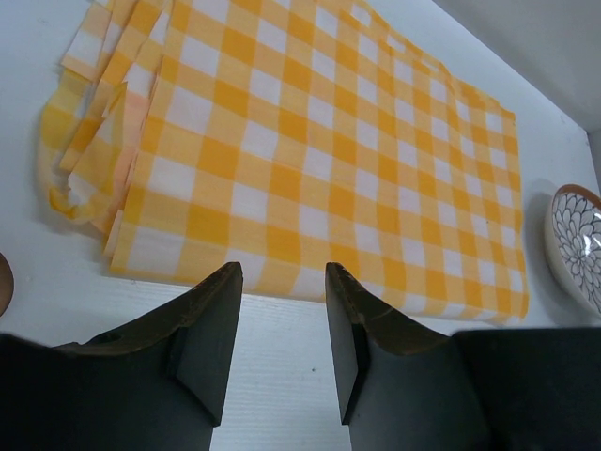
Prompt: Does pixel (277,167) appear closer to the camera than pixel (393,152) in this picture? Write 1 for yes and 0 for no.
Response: 1

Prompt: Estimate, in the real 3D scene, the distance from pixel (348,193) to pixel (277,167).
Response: 2.6 inches

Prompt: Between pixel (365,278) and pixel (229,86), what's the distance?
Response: 6.8 inches

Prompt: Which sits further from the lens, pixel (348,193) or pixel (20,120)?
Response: Pixel (348,193)

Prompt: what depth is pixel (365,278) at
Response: 11.0 inches

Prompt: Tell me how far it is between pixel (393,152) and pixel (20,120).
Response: 11.1 inches

